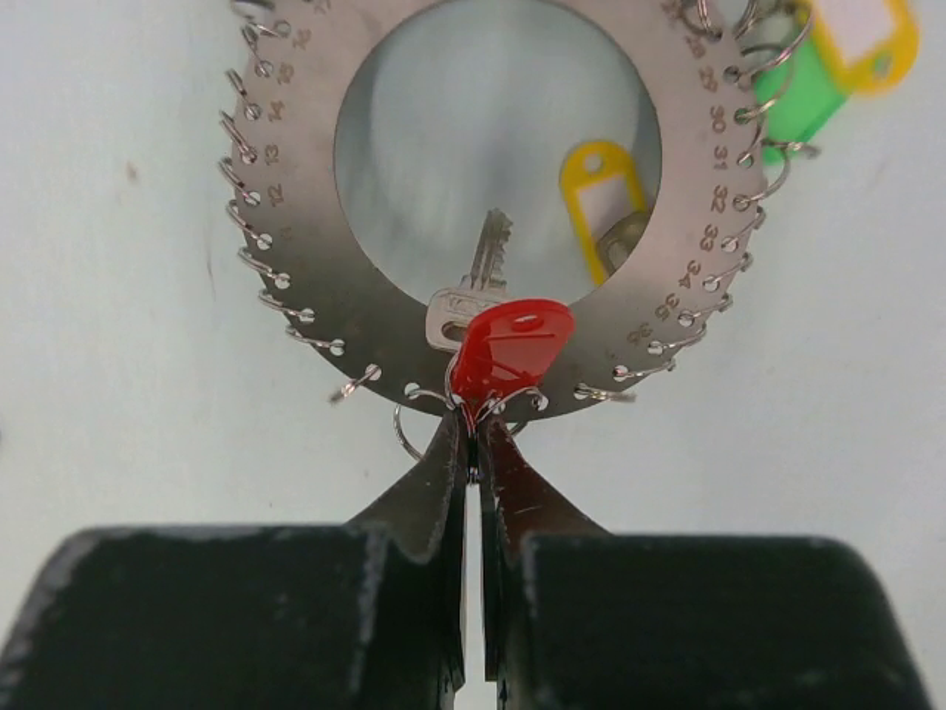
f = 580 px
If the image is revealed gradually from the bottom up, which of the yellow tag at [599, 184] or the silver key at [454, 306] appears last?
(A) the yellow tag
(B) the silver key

A

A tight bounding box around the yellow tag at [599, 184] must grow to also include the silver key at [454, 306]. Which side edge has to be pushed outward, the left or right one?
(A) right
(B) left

B

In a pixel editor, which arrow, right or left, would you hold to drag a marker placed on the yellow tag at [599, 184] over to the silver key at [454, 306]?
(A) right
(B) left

B

